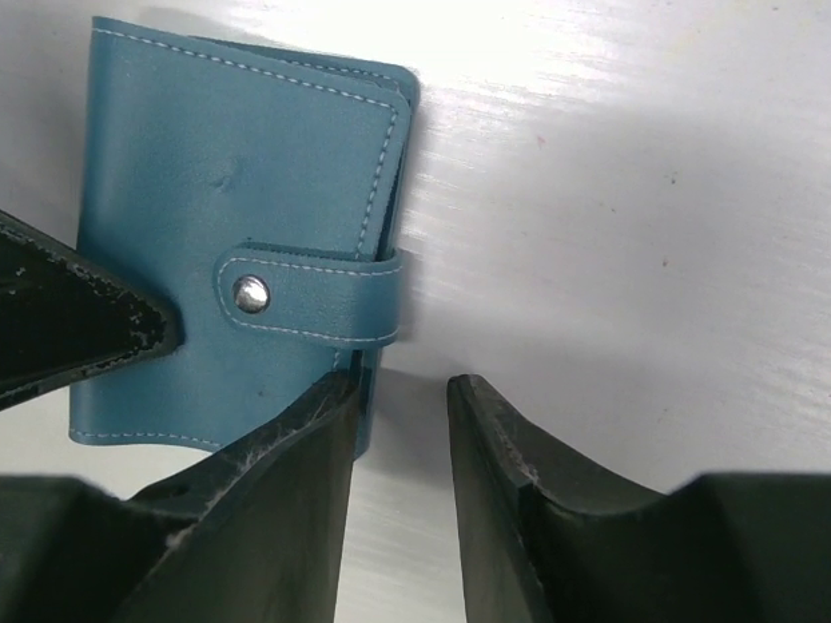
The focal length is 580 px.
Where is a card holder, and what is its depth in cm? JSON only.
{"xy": [247, 138], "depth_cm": 13.2}
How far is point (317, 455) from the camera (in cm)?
9.8
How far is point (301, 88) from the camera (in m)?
0.129
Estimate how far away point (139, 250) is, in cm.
14.1
